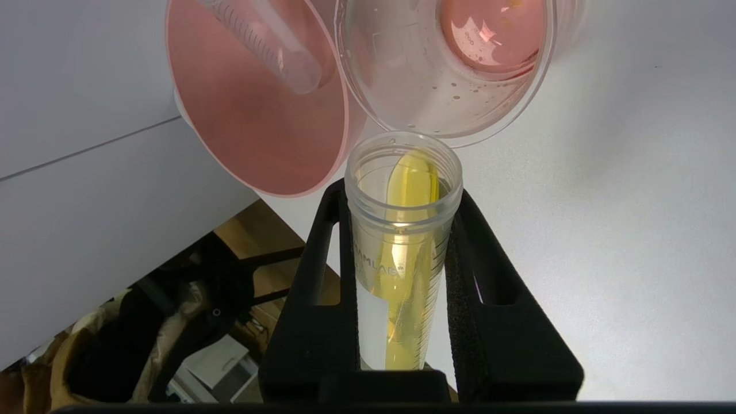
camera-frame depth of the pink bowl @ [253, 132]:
12 inches
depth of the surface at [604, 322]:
10 inches
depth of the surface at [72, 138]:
13 inches
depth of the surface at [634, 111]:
8 inches
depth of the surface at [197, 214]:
27 inches
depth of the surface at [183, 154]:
20 inches
